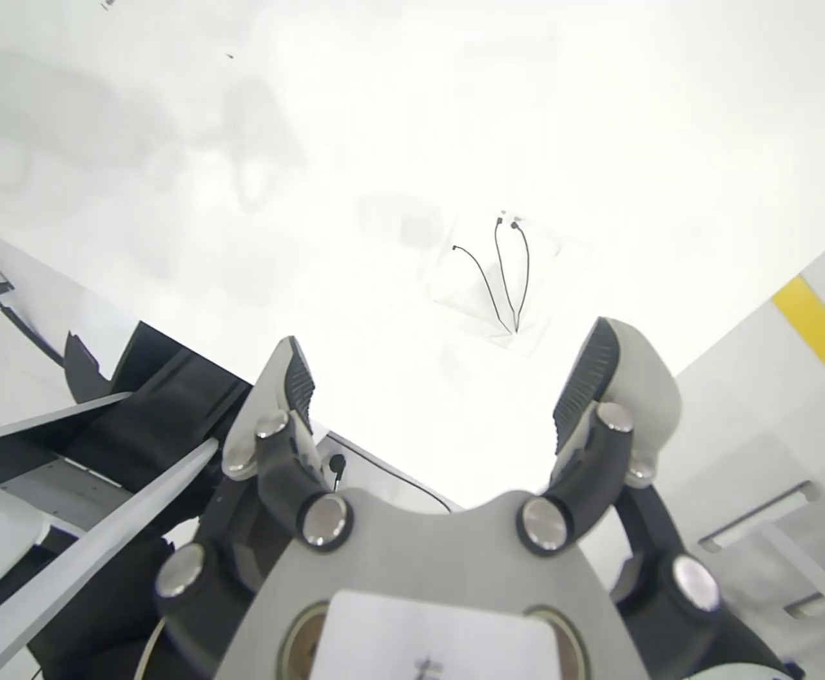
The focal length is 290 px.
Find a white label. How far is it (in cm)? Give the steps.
Pixel: (374, 636)
Opposite edges: (321, 635), (553, 635)
Apparent size = 553 - 321 = 232 px
Physical size ≈ 3.6 cm
Depth = focal length * physical size / apparent size = 290 * 3.6 / 232 = 4.5 cm
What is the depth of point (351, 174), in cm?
22.0
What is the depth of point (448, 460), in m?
0.314
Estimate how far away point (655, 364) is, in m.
0.082
